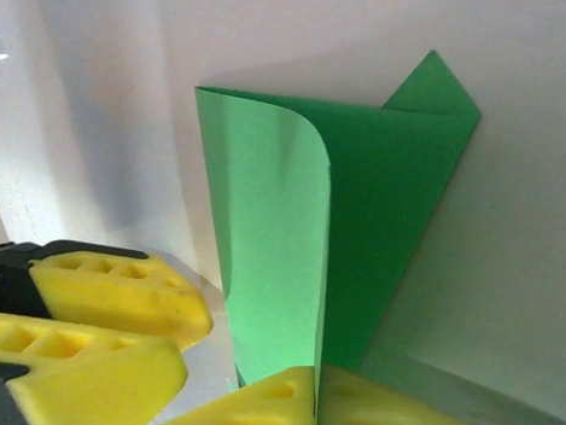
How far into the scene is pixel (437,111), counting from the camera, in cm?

7.7 centimetres

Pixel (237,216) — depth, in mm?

131 millimetres

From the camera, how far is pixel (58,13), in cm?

20.4 centimetres

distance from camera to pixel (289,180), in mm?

105 millimetres

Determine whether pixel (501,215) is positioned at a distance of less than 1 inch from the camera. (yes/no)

no

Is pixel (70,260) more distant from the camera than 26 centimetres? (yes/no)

no

